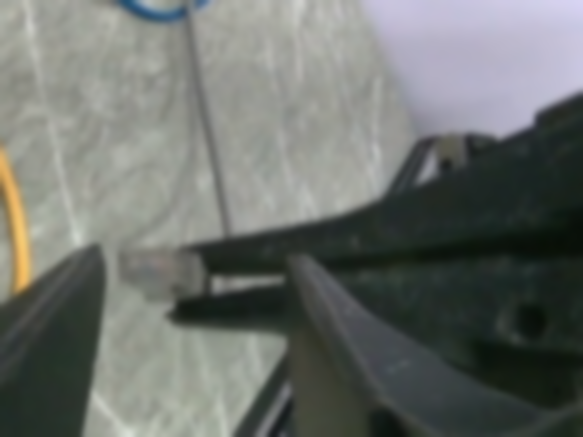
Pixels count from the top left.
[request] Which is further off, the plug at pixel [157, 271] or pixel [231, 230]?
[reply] pixel [231, 230]
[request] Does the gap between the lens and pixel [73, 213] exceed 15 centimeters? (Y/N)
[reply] Y
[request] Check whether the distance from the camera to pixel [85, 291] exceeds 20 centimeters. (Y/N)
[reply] N
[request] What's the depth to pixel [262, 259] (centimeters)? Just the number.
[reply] 16.2
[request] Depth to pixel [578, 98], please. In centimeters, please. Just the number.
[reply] 15.9
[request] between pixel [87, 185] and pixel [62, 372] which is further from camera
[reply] pixel [87, 185]
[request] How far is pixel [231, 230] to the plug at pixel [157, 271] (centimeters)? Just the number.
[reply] 30.0
